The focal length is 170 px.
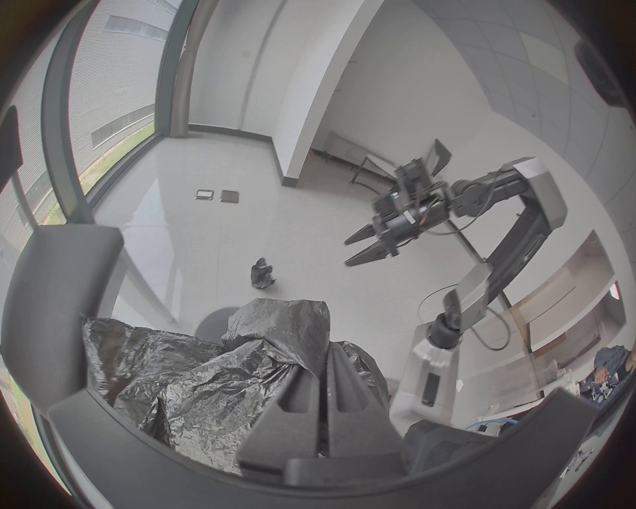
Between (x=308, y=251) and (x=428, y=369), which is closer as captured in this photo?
(x=428, y=369)

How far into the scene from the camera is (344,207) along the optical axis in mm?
1574

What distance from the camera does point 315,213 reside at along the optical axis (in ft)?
4.307

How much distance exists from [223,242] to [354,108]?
243.0 centimetres

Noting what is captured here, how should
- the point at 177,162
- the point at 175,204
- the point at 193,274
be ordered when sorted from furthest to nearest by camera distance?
the point at 177,162, the point at 175,204, the point at 193,274

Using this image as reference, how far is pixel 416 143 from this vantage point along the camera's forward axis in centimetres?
245.8

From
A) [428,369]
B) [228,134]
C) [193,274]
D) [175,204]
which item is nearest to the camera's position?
[428,369]

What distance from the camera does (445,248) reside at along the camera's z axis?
2.110 m

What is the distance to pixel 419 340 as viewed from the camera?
1.328 feet

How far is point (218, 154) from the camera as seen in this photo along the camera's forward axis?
1.371 meters

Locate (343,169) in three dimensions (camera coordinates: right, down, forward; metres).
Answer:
(0.385, -1.299, 2.411)

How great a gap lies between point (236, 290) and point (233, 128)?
2219 mm

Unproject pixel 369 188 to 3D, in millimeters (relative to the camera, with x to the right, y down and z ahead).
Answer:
(727, -956, 2279)

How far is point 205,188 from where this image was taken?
1.010 metres

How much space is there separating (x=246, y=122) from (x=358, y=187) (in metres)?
1.696

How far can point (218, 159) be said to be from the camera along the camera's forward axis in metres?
1.308

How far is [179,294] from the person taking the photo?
56.9 centimetres

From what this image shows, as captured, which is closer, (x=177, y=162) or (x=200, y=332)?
(x=200, y=332)

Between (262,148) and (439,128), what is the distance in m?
3.091

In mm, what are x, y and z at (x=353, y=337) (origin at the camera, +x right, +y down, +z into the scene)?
(171, 391, 764)

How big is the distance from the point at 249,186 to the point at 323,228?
25.78 inches

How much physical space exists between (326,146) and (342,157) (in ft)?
0.920

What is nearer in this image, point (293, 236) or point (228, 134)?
point (293, 236)
